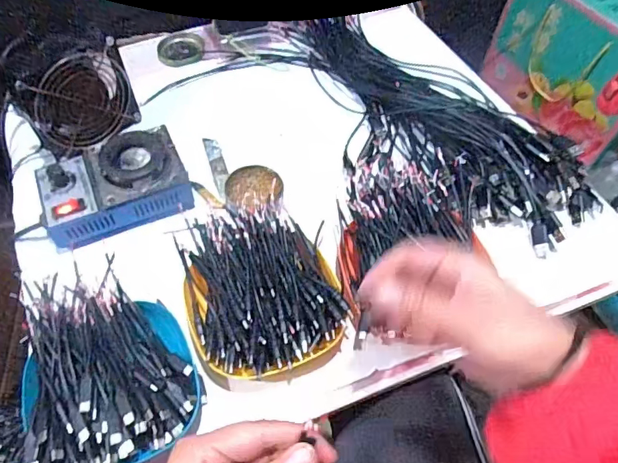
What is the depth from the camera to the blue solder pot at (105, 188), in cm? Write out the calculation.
Edge pixels: (42, 217), (184, 167)
Real size across the line of sight ≈ 16.2 cm
Apparent size = √((184 - 42)² + (217 - 167)²) = 151 px
Focal length ≈ 470 px
Depth = focal length · real size / apparent size = 470 · 16.2 / 151 = 50.4 cm
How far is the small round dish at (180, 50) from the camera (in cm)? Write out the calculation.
Edge pixels: (156, 50), (205, 50)
Real size across the line of sight ≈ 6.9 cm
Apparent size = 205 - 156 = 49 px
Depth = focal length · real size / apparent size = 470 · 6.9 / 49 = 66.2 cm
